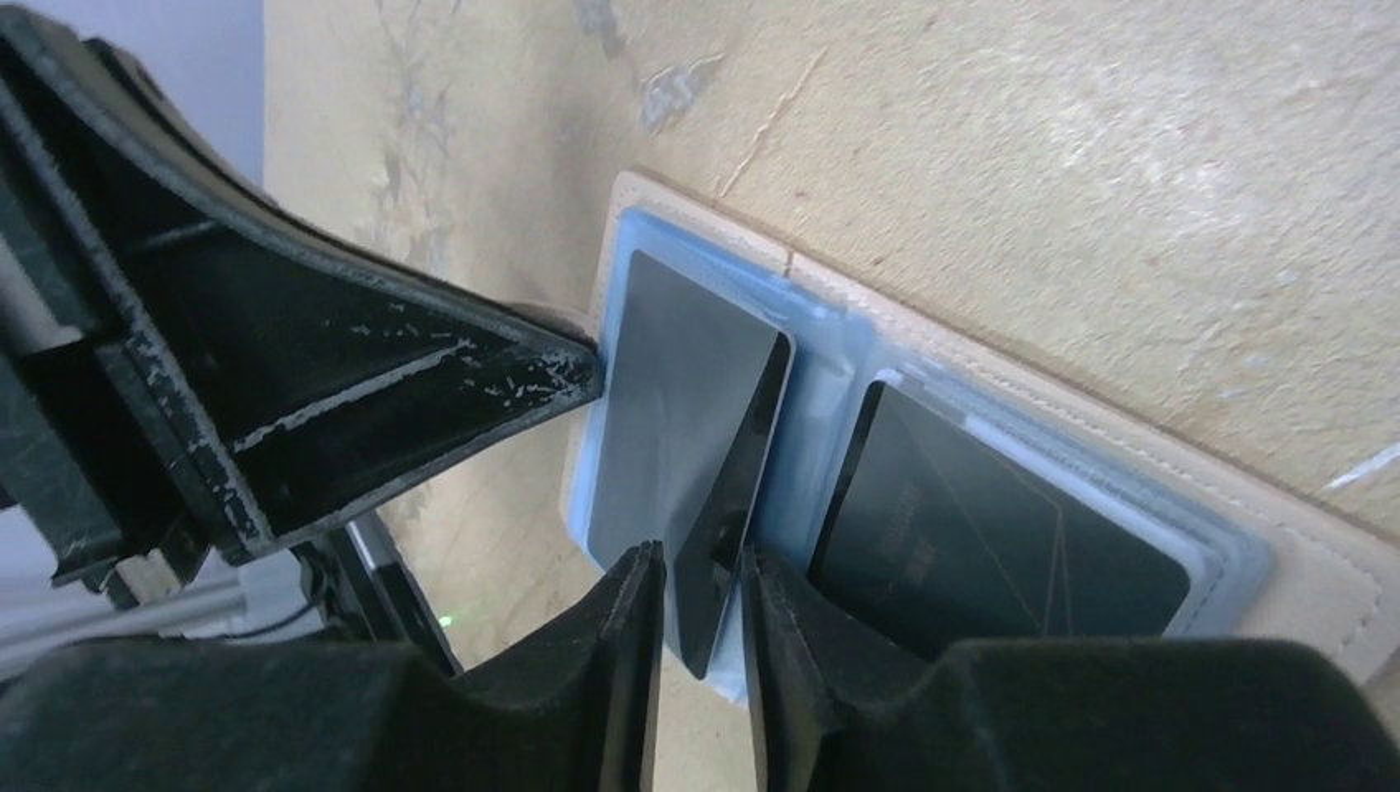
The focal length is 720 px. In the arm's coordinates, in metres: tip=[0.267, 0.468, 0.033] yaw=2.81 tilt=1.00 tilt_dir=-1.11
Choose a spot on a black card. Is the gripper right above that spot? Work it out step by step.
Black card: pixel (964, 551)
Where the gripper would land: (745, 566)
Error right in the image: about 0.050 m
Error up in the image: about 0.014 m
Image right, in the arm's axes = (cos(yaw), sin(yaw)) = (cos(2.81), sin(2.81)) = (-0.946, 0.326)
Image up, in the arm's axes = (-sin(yaw), cos(yaw)) = (-0.326, -0.946)
Move = error right * image right + error up * image up = 0.050 * (-0.946, 0.326) + 0.014 * (-0.326, -0.946) = (-0.052, 0.003) m
Goal = tip + move = (0.267, 0.468) + (-0.052, 0.003) = (0.215, 0.471) m
Distance to move = sqrt((-0.052)^2 + 0.003^2) = 0.052 m
Lined up (within 0.02 m)? 0.052 >= 0.02, so no
